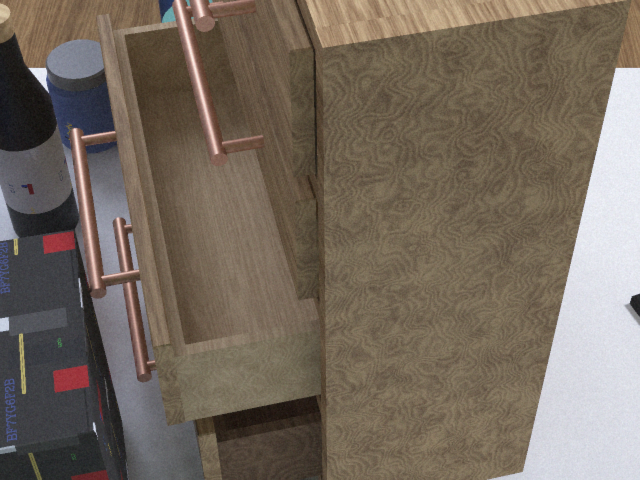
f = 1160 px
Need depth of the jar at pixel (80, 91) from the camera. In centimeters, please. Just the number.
106.1
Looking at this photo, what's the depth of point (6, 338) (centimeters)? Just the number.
68.9
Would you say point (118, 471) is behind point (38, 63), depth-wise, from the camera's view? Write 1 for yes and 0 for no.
0
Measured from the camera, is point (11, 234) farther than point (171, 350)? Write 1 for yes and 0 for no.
1
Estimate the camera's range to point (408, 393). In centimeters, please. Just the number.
76.5
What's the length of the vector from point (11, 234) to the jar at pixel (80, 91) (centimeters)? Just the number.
14.4
